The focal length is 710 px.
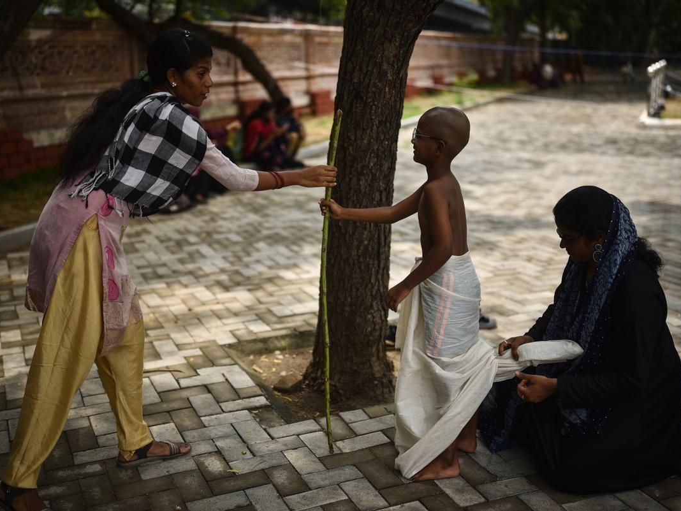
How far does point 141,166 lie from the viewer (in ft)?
9.21

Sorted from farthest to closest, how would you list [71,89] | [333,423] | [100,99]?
[71,89] → [333,423] → [100,99]

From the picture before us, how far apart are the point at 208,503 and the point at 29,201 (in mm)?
6406

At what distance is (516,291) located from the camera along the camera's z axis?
5851mm

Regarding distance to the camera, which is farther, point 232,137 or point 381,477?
point 232,137

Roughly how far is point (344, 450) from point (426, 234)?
1.14m

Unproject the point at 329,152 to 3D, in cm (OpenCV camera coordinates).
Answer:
(-5, -49, 339)

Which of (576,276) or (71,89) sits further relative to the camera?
(71,89)

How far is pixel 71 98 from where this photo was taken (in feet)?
32.9

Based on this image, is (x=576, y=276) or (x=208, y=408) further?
(x=208, y=408)

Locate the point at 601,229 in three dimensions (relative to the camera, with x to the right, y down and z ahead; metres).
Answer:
(1.07, -0.10, 2.94)

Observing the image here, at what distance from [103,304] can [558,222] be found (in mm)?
1920

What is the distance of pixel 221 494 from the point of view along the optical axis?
3050mm

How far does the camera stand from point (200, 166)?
9.91 feet

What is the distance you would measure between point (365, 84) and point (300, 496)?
6.55 feet

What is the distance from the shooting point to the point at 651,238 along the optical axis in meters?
7.48

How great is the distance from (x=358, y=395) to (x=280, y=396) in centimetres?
45

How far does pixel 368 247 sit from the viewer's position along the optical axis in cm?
384

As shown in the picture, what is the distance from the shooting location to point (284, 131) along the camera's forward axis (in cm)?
1084

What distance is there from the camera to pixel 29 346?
465 cm

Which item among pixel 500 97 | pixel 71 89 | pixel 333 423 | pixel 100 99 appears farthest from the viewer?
pixel 500 97

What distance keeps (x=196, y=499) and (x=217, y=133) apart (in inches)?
300

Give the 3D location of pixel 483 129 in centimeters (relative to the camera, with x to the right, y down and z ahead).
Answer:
(324, -284, 1615)
